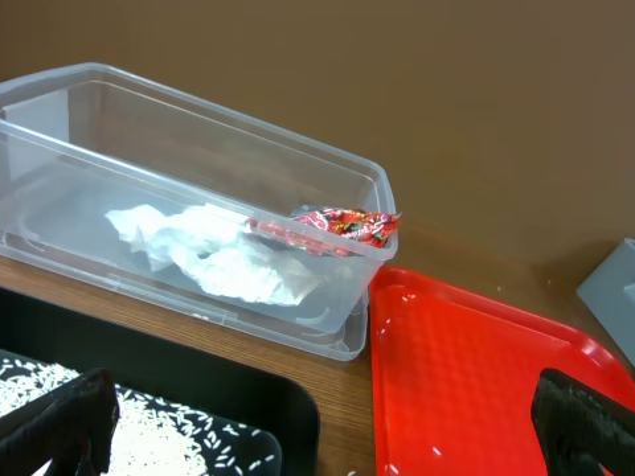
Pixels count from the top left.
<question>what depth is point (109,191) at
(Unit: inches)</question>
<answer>It's roughly 11.7 inches from the lens.</answer>
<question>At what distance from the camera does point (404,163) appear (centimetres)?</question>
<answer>The depth is 59.2 centimetres.</answer>
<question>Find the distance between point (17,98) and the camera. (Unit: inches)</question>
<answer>Its depth is about 13.1 inches.</answer>
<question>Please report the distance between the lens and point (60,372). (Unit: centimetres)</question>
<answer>Estimated at 25.9 centimetres.</answer>
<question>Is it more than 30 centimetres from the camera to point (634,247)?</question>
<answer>Yes.</answer>
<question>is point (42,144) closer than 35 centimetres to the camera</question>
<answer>Yes.</answer>
